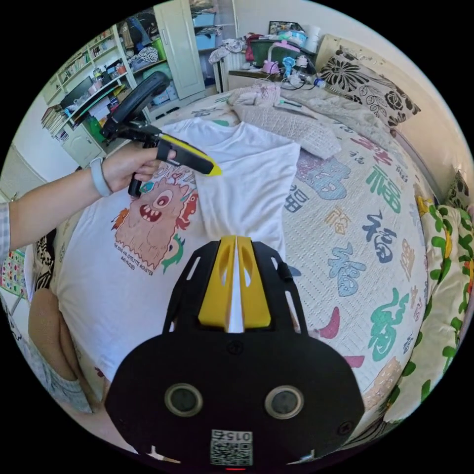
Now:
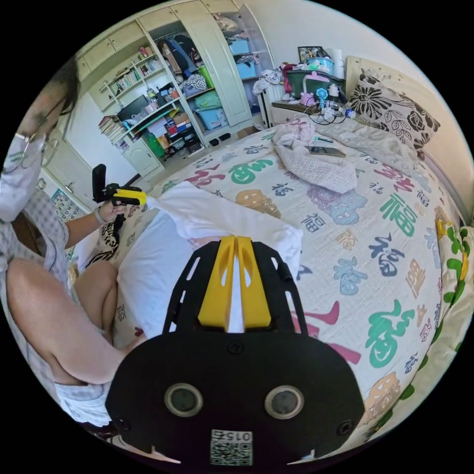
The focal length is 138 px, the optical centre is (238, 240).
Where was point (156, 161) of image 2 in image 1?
[97, 147]
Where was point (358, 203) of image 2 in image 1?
[341, 172]
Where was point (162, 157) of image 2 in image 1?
[104, 142]
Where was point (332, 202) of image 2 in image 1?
[311, 170]
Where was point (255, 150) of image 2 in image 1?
[206, 112]
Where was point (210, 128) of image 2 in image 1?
[157, 103]
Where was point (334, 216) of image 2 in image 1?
[317, 188]
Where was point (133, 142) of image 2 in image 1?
[73, 130]
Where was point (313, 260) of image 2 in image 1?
[302, 254]
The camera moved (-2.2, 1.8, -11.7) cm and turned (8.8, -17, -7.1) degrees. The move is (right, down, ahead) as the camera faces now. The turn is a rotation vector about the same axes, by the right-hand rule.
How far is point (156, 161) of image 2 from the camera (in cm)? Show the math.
Match in image 1: (97, 147)
Lens distortion: too large to triangulate
Depth ≈ 165.0 cm
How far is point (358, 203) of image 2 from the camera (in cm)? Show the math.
Match in image 1: (341, 172)
Lens distortion: too large to triangulate
Depth ≈ 29.2 cm
